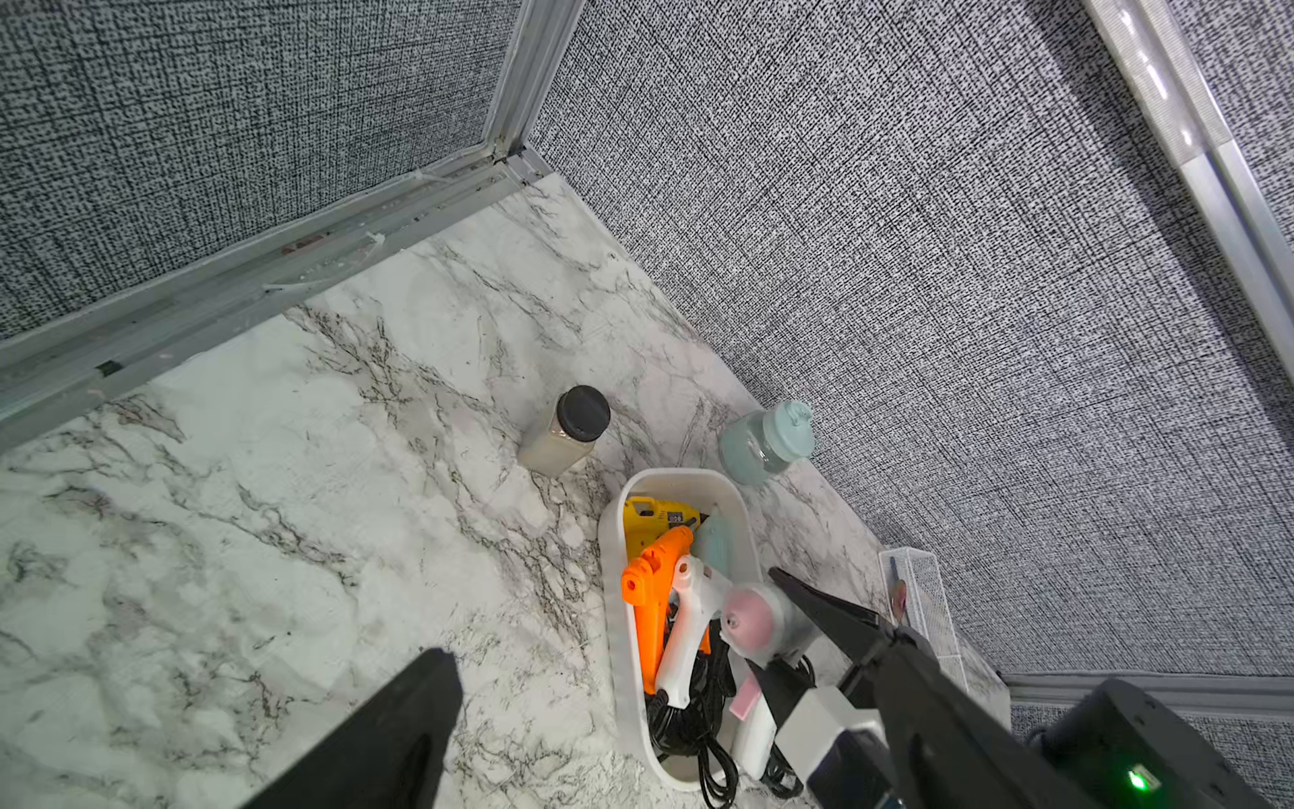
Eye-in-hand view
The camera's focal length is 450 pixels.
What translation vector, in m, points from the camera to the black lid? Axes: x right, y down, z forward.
-0.064, -0.005, 0.366
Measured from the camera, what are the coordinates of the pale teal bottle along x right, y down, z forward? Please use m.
0.121, 0.030, 0.526
